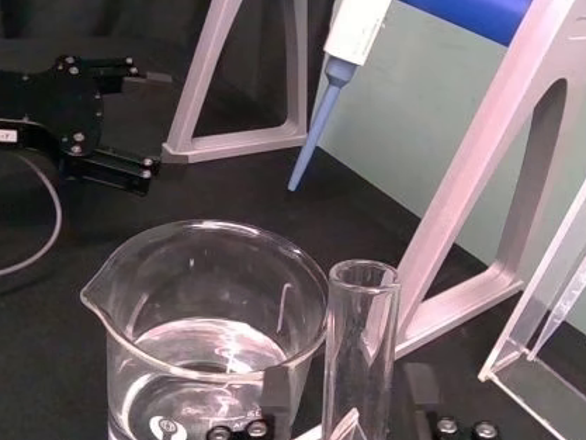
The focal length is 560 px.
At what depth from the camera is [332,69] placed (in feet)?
1.177

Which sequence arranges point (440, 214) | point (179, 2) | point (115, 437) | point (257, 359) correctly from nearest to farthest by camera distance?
point (115, 437)
point (257, 359)
point (440, 214)
point (179, 2)

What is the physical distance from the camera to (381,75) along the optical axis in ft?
2.971

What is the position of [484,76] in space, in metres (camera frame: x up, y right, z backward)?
(0.202, 0.269, -0.769)

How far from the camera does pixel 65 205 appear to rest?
44.7 centimetres

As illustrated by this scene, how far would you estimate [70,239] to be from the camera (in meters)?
0.418

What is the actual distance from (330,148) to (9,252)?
28.57 inches

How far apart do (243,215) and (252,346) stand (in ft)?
0.715

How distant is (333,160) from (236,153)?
0.107m

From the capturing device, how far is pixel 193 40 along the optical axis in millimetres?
809

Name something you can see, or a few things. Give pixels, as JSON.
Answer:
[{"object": "test tube", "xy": [361, 356]}]

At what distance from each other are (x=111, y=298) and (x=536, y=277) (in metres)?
0.241

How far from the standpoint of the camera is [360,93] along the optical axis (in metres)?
0.951

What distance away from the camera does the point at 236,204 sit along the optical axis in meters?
0.504

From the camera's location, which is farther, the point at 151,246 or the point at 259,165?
the point at 259,165

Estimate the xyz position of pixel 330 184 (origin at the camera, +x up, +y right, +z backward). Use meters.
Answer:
(0.036, 0.039, -0.564)

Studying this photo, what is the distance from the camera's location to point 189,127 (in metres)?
0.529

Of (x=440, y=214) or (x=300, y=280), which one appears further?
(x=440, y=214)
